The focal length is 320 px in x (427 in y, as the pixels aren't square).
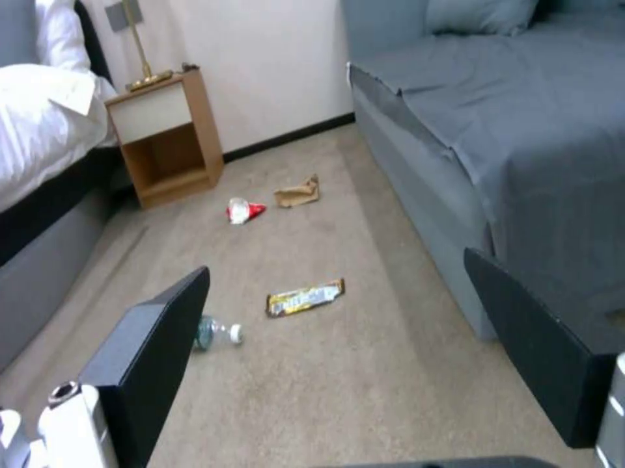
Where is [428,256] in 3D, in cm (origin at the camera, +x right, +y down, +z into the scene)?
(29.7, 5.2, 83.4)

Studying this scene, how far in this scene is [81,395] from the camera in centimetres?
6.3

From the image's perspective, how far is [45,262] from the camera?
1106 millimetres

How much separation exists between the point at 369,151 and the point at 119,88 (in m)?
1.39

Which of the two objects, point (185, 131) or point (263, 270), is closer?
point (263, 270)

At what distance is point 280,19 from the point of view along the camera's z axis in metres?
1.73

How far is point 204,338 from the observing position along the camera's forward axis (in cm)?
76.8

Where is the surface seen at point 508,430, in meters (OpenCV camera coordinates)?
(0.294, 0.228, 0.483)

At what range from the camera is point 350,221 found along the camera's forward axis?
3.519 ft

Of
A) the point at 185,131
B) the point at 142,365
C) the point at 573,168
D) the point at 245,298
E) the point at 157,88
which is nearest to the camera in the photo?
the point at 142,365

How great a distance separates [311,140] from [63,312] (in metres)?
1.30

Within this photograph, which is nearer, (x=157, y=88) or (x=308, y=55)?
(x=157, y=88)

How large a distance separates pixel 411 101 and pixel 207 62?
1.40 meters

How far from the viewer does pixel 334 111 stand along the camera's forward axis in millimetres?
1905

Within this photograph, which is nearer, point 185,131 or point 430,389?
point 430,389

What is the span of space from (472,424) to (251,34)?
1.71 m

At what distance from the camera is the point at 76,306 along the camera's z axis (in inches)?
43.20

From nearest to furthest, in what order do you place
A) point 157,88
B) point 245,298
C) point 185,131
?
1. point 245,298
2. point 157,88
3. point 185,131

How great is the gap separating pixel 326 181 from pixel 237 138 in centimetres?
78.8

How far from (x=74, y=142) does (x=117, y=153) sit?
40.3 centimetres

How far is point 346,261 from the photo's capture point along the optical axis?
0.91 metres

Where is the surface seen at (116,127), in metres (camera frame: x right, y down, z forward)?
(-0.930, -0.366, 1.524)

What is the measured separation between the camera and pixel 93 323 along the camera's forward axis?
0.99 meters
